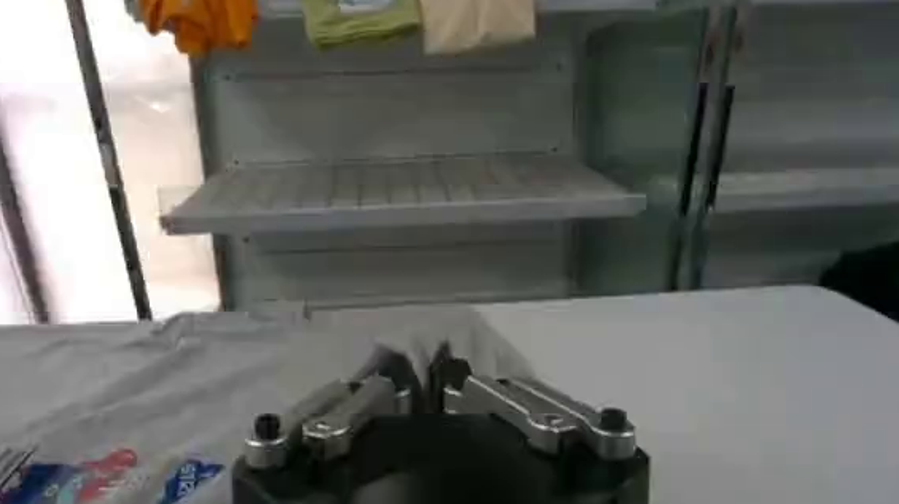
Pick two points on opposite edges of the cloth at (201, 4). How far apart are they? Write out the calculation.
Physical size ~ 19.1 cm
Opposite edges: (139, 4), (256, 4)
Size in pixels = 256 - 139 = 117 px
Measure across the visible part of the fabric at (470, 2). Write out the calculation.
Physical size ~ 18.7 cm
Opposite edges: (420, 5), (533, 0)
Size in pixels = sqrt((533 - 420)**2 + (5 - 0)**2) = 113 px
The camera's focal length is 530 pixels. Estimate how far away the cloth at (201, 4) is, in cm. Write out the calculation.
Depth = focal length * physical size / size in pixels = 530 * 19.1 / 117 = 86.5 cm
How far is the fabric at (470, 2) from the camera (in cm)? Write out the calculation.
Depth = focal length * physical size / size in pixels = 530 * 18.7 / 113 = 87.7 cm
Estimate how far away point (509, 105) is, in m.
1.288
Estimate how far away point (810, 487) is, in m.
0.263
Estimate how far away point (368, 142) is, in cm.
130.8
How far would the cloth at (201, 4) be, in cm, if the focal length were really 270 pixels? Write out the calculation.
Depth = focal length * physical size / size in pixels = 270 * 19.1 / 117 = 44.1 cm
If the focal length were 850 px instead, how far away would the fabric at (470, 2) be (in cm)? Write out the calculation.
Depth = focal length * physical size / size in pixels = 850 * 18.7 / 113 = 140.7 cm
